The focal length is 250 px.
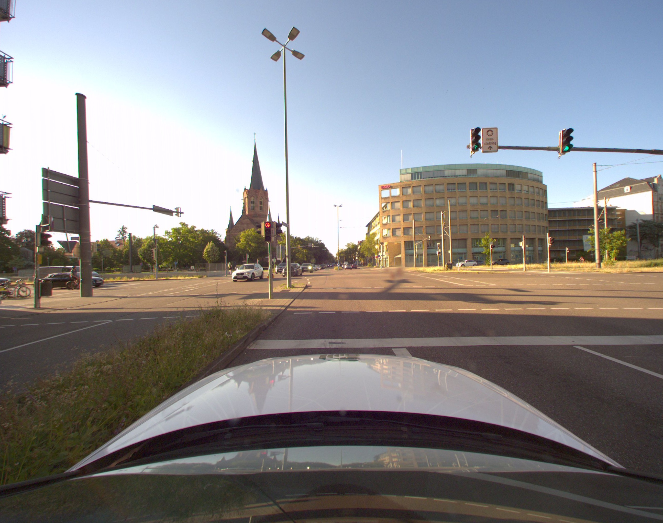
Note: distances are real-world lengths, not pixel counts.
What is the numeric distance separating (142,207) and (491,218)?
69.7 metres

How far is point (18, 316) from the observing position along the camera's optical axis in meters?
9.11

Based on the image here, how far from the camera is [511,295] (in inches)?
387

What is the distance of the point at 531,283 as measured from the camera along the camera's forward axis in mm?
14345

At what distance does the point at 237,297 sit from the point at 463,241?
63.4m

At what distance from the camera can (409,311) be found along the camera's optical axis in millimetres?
7192

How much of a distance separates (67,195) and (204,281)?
1211 centimetres

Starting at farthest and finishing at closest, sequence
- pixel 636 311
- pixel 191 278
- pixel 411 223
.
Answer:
1. pixel 411 223
2. pixel 191 278
3. pixel 636 311

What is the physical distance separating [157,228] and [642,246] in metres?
139

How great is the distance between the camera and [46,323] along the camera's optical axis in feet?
24.5

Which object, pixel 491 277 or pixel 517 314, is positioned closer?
pixel 517 314

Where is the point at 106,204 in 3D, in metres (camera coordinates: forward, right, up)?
(15.60, -14.48, 3.47)

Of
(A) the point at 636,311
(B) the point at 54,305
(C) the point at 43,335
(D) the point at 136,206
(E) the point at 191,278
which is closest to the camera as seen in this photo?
(C) the point at 43,335

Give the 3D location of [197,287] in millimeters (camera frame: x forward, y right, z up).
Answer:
(18148, -10171, -1991)

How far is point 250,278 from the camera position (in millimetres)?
21790

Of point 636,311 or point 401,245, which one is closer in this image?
point 636,311

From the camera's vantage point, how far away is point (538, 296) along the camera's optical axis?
9.65m

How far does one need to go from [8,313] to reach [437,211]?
6737 centimetres

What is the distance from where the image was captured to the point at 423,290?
1186 centimetres

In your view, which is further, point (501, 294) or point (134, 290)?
point (134, 290)

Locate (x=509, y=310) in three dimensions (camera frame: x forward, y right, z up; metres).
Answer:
(7.18, 5.02, -1.44)

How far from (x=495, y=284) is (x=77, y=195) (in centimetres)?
2447

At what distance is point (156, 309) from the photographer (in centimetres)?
916
